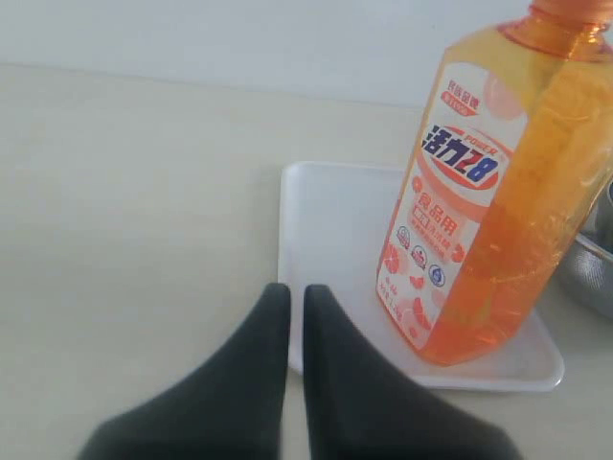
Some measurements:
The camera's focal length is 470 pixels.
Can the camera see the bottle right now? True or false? true
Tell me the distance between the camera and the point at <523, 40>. approximately 22.8cm
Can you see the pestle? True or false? false
